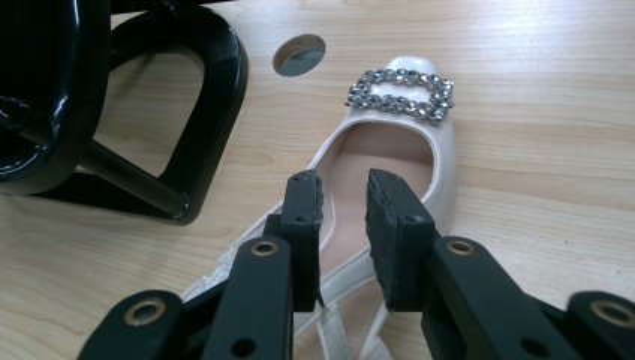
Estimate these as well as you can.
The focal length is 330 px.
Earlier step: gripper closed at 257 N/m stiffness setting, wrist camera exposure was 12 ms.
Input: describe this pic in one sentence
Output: A black two-jaw gripper is over a white shoe with a sparkly rectangular buckle, with a glossy black object and a round hole in the wood-look surface nearby.
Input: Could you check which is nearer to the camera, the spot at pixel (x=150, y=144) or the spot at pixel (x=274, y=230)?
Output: The spot at pixel (x=274, y=230).
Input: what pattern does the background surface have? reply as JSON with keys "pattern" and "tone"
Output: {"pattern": "wood grain", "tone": "light"}
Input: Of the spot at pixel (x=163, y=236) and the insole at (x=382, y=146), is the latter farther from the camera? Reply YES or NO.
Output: NO.
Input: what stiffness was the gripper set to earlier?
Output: 257 N/m
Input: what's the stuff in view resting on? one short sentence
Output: It's resting on a light wood-look surface.
